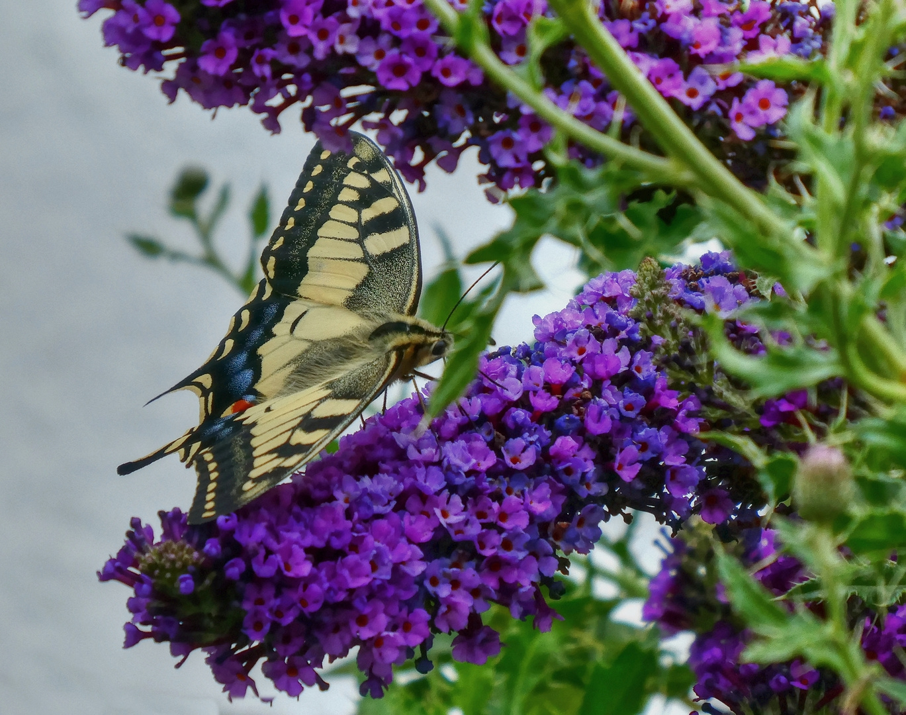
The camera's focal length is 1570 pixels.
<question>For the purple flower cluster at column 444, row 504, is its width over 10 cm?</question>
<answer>no</answer>
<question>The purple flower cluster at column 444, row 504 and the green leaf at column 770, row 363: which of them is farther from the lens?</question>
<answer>the purple flower cluster</answer>
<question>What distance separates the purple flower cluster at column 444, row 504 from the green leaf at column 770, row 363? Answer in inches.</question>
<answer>2.7 in</answer>
